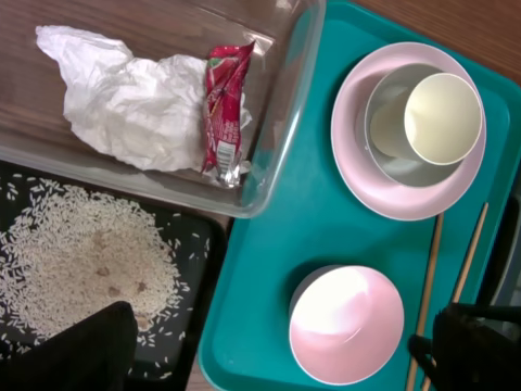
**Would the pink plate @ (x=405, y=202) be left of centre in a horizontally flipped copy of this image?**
Yes

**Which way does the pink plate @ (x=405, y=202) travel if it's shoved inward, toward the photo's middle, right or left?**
Left

